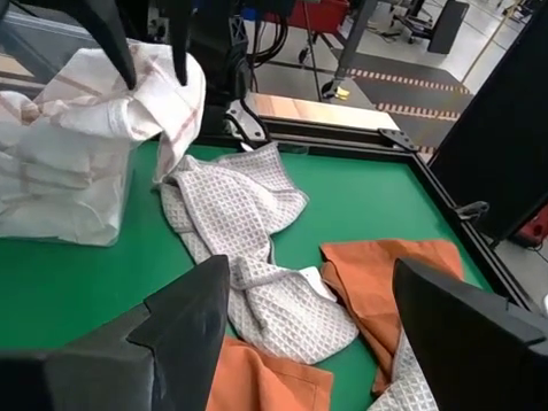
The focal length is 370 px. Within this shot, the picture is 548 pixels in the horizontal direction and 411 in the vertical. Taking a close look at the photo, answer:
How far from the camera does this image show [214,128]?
53.6 centimetres

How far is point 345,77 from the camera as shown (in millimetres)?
2830

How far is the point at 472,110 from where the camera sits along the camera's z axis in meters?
1.645

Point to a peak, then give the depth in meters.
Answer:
[157,84], 0.292 meters

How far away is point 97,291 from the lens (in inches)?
13.61

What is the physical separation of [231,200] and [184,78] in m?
0.171

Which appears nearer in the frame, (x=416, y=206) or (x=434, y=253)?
(x=434, y=253)

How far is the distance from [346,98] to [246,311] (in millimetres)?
2486

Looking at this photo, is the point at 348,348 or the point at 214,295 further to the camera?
the point at 348,348

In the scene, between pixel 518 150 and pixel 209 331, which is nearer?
pixel 209 331

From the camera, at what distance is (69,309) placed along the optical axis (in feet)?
1.073

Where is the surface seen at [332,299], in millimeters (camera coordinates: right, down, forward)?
(65, 103, 409)

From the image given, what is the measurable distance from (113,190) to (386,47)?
408.7 cm

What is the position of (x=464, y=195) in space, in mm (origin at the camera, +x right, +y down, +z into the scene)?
(978, -50, 1877)

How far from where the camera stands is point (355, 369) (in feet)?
1.175

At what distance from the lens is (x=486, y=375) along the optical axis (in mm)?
69

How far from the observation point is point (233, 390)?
0.917ft

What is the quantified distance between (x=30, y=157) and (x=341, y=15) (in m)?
2.479
